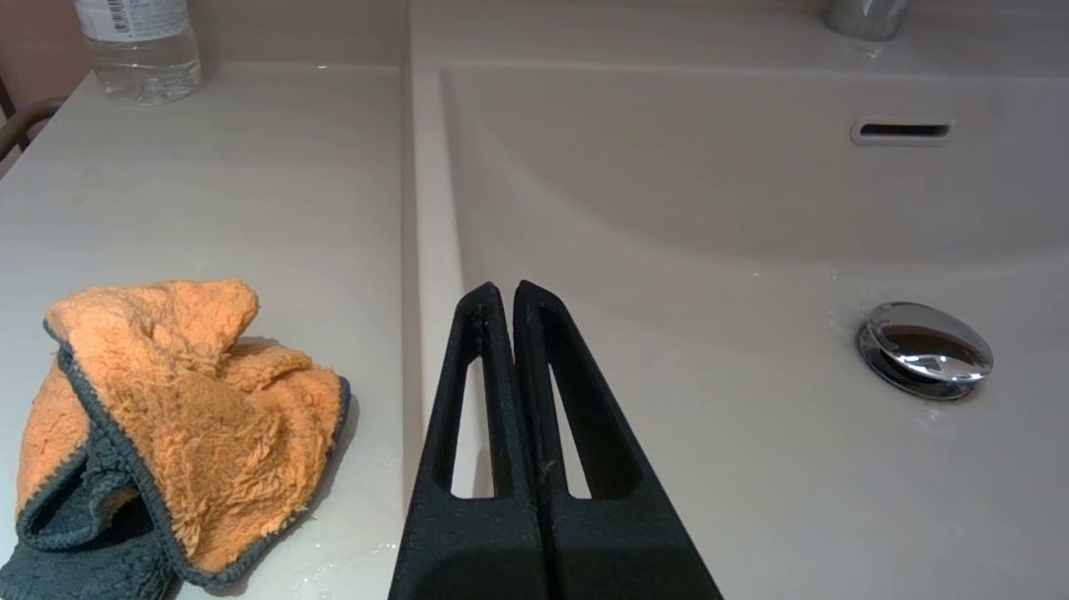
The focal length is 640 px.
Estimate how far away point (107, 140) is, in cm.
39.6
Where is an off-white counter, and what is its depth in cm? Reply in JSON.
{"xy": [232, 195], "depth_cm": 35.8}
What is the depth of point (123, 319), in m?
0.181
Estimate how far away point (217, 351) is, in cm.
19.9
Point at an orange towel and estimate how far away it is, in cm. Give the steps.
Pixel: (182, 423)
Endpoints: (21, 442), (312, 499)
Size in the image = √((312 - 21)² + (499 - 442)²) = 297 px
Real size ≈ 8.7 cm
Depth = focal length · real size / size in the image = 640 · 8.7 / 297 = 18.7 cm
